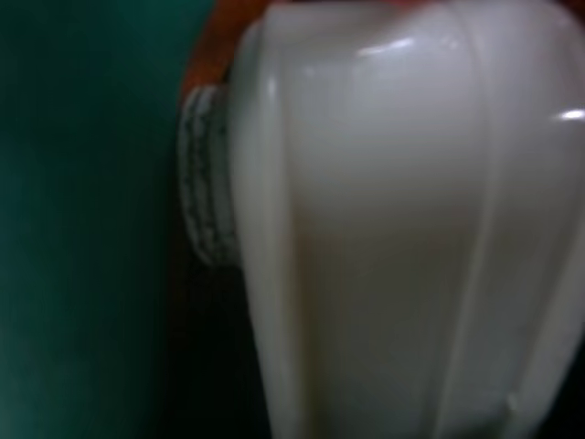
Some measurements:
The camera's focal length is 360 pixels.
the spot at pixel <321, 173> camera range: 6.0 centimeters.
the spot at pixel <430, 125> camera range: 6.0 centimeters.
the spot at pixel <69, 266> camera range: 5.5 centimeters.
the spot at pixel <49, 136> camera range: 5.0 centimeters.
the spot at pixel <280, 227> camera range: 6.2 centimeters.
the spot at pixel <545, 160> camera range: 5.1 centimeters.
